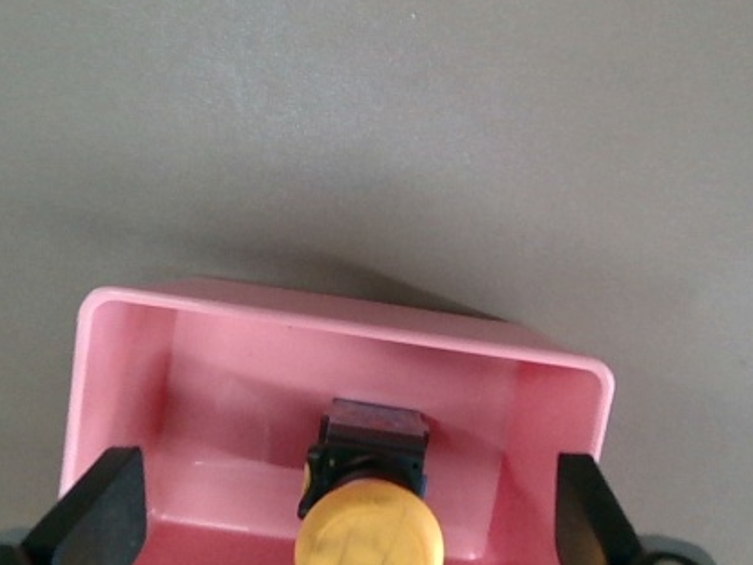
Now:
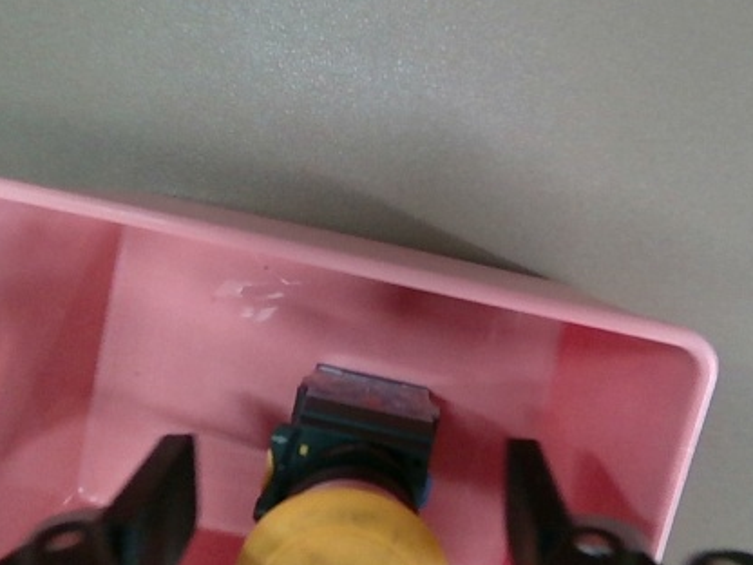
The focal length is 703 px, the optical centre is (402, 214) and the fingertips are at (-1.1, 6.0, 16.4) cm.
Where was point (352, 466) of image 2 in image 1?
[368, 470]
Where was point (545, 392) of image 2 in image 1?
[506, 408]
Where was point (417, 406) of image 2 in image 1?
[412, 425]
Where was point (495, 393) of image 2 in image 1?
[468, 411]
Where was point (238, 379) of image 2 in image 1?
[273, 414]
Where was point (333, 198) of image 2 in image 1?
[336, 267]
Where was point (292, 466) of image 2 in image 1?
[324, 474]
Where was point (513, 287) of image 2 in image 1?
[475, 333]
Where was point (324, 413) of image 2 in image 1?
[344, 435]
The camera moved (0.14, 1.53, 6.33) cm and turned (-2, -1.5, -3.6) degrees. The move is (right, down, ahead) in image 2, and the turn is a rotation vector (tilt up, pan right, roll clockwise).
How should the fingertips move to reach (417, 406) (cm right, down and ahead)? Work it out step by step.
Same point in image 1: (412, 425)
Lens distortion: small
Corrected for the turn = (412, 425) rotated by (2, 1.5, 3.6) degrees = (418, 399)
Parallax in y = 399 - 406 = -7 px, too small to triangulate
Estimated depth: about 17.7 cm
Right of the camera = (x - centre x) * depth / focal length = (417 - 402) * 17.7 / 703 = 0.4 cm
Down from the camera = (y - centre y) * depth / focal length = (406 - 214) * 17.7 / 703 = 4.8 cm
Offset = (right, down, depth) - fingertips = (0.4, 4.8, 17.7) - (-1.1, 6.0, 16.4) = (1.5, -1.2, 1.3) cm
Is that point where the fingertips would close? maybe
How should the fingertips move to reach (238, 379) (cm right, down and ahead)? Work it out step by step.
Same point in image 1: (273, 414)
Lens distortion: small
Corrected for the turn = (273, 414) rotated by (2, 1.5, 3.6) degrees = (282, 379)
Parallax in x = 282 - 238 = 44 px
Pixels from centre = 282 - 402 = -120 px
Depth = (focal length * move right - pixels from centre * move ahead) / parallax = (703 * 0.14 - (-120) * 6.33) / 44 = (98.42 - (-759.6)) / 44 = 858.02 / 44 = 19.5 cm
Right of the camera = (x - centre x) * depth / focal length = (238 - 402) * 19.5 / 703 = -4.5 cm
Down from the camera = (y - centre y) * depth / focal length = (379 - 214) * 19.5 / 703 = 4.6 cm
Offset = (right, down, depth) - fingertips = (-4.5, 4.6, 19.5) - (-1.1, 6.0, 16.4) = (-3.4, -1.4, 3.1) cm
Is that point where the fingertips would close? no
